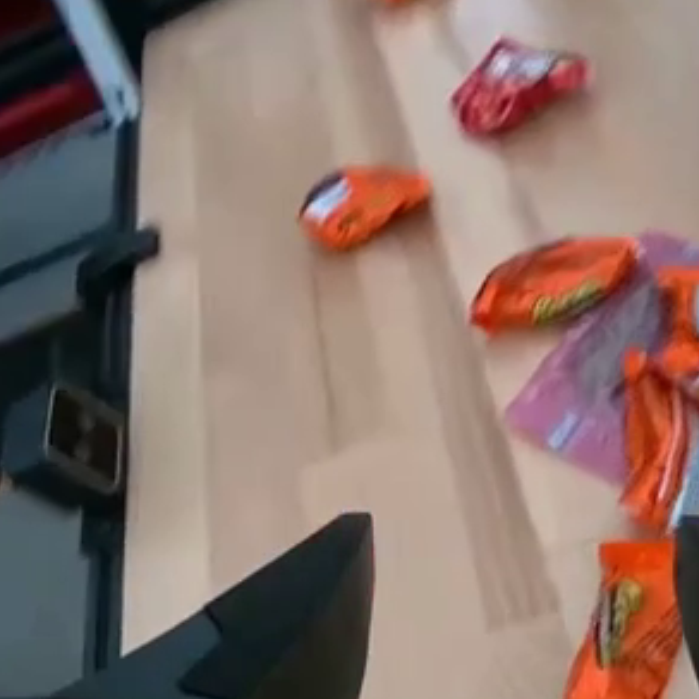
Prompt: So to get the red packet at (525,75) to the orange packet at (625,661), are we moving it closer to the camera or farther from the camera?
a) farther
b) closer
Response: b) closer

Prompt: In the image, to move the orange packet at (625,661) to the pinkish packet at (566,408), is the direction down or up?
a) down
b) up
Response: b) up

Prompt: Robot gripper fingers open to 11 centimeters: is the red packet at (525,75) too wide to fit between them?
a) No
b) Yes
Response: a) No

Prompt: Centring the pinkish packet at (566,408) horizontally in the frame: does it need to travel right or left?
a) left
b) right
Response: a) left

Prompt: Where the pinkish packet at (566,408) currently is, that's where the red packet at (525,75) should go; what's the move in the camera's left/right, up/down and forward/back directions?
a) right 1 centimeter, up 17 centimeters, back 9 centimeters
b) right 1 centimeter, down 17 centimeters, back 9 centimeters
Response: b) right 1 centimeter, down 17 centimeters, back 9 centimeters

